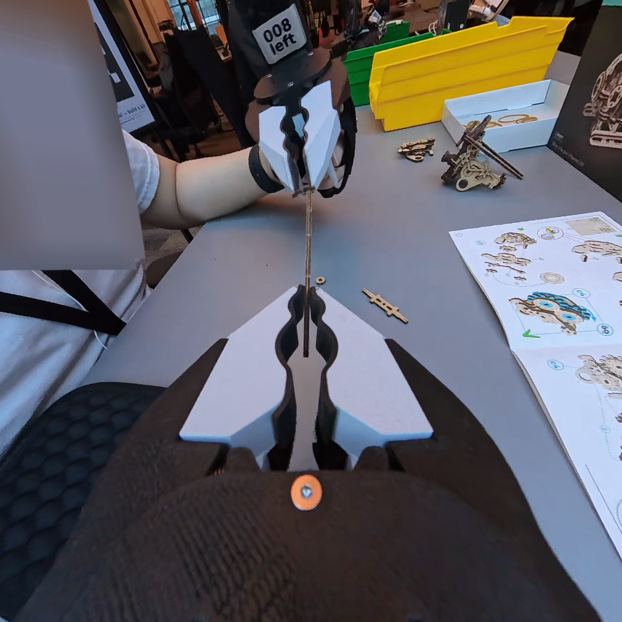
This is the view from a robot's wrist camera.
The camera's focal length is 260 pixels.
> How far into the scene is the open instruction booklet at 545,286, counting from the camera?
about 207mm
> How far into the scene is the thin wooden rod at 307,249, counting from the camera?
about 160mm
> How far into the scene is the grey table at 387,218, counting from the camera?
about 325mm
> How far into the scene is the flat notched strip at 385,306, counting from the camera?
about 231mm
